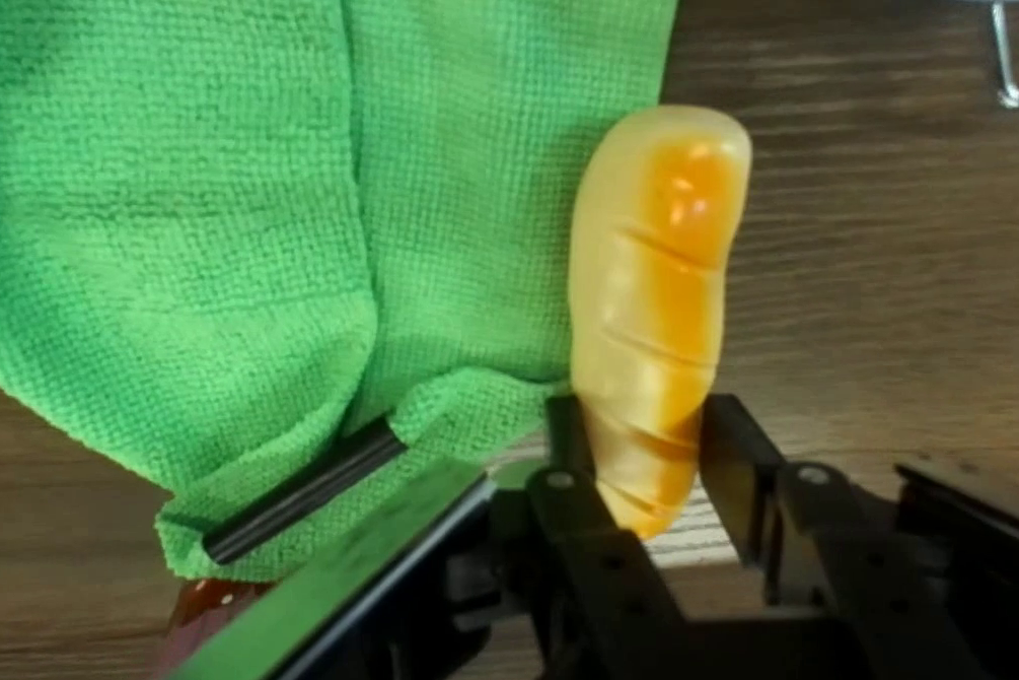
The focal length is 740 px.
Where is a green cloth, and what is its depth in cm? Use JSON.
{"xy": [211, 203], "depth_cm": 15.0}
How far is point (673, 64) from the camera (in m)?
0.146
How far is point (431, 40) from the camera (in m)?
0.141
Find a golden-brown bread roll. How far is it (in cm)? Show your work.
Position in the image: (658, 274)
Edges: (569, 306), (722, 332)
Span in pixels = √((722 - 569)² + (332 - 306)²) = 155 px
Physical span ≈ 3.1 cm
Distance from the camera = focal length · physical span / span in pixels = 740 · 3.1 / 155 = 14.8 cm
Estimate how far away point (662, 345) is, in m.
0.149
